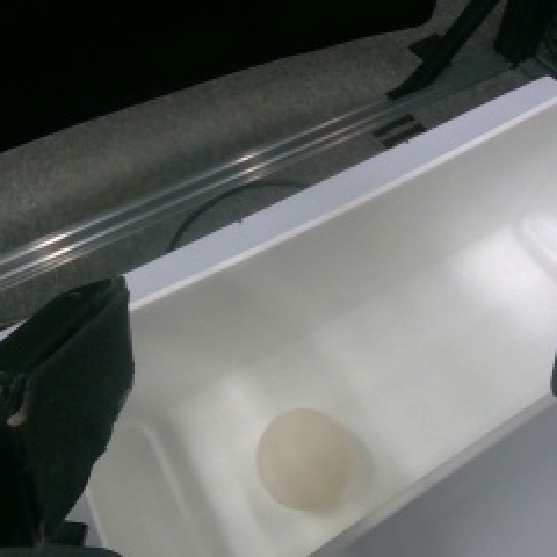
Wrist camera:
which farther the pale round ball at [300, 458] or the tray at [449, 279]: the tray
